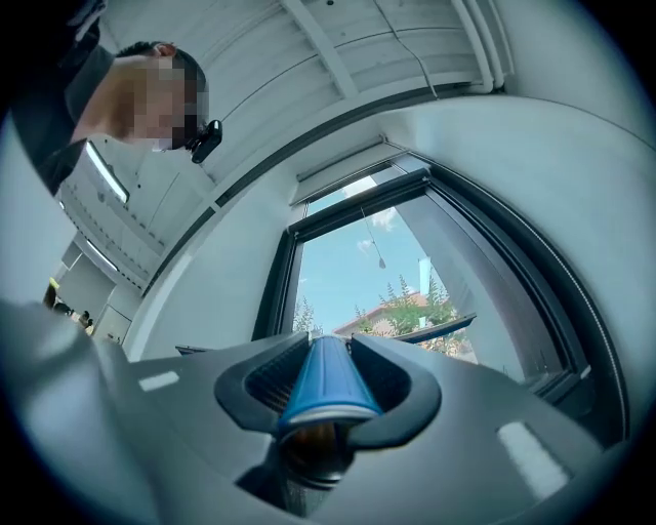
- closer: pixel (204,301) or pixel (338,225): pixel (204,301)
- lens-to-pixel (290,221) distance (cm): 83.0
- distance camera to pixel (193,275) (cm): 30.3
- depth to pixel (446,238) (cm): 47.9
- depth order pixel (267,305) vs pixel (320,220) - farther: pixel (320,220)
